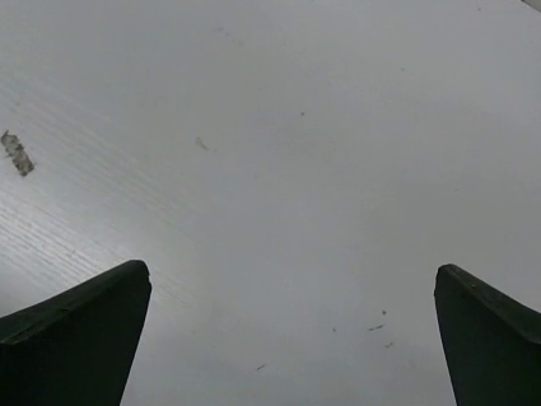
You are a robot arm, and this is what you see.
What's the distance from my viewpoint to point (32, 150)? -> around 32.8 cm
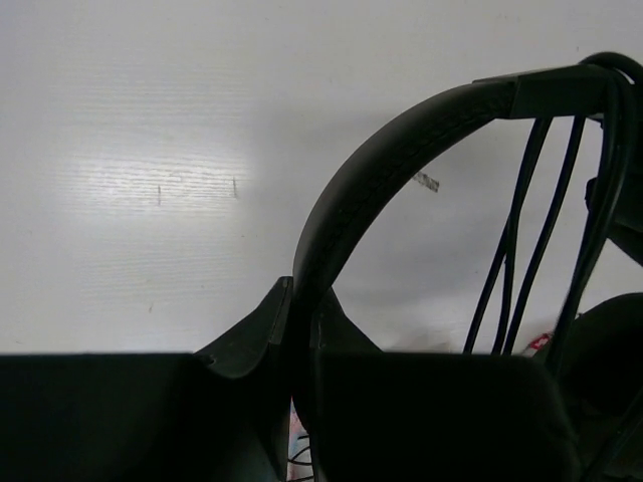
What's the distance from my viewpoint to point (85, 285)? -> around 34.1 cm
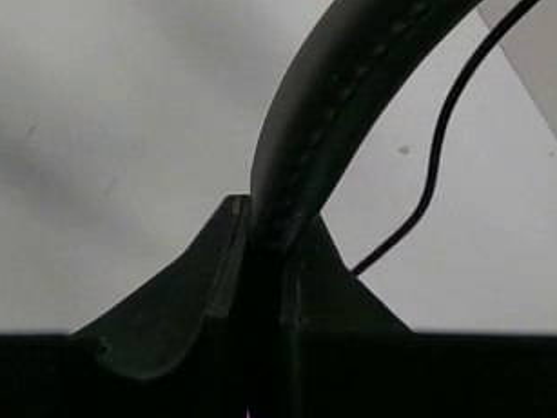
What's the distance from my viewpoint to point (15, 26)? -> around 39.5 cm
